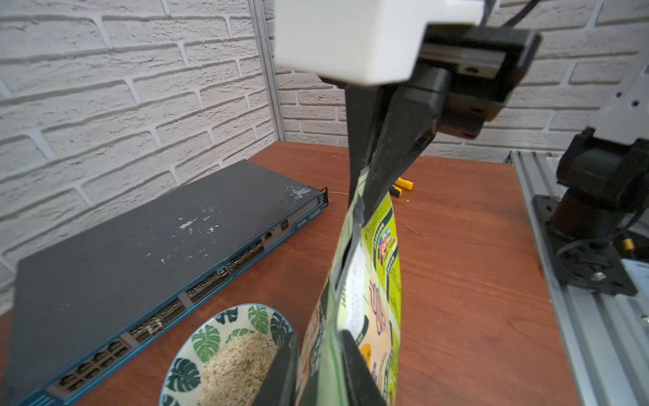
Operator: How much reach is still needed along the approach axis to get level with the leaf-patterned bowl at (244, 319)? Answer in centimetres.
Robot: 11.2 cm.
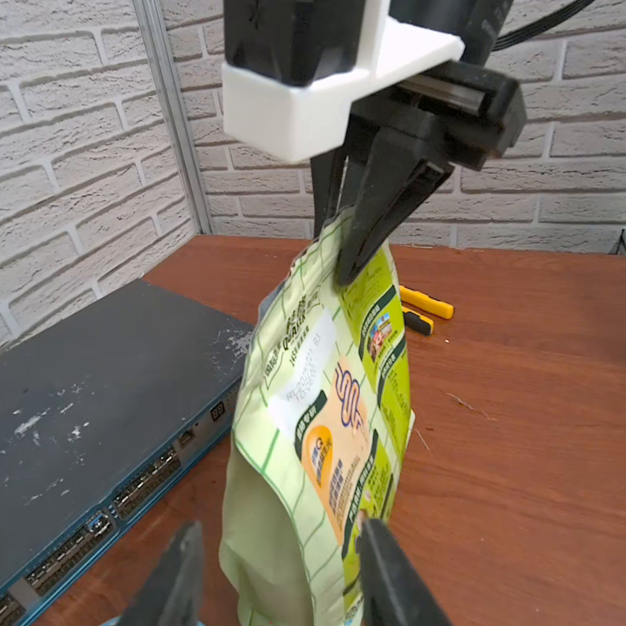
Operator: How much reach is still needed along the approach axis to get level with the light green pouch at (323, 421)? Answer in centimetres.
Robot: 8.9 cm.
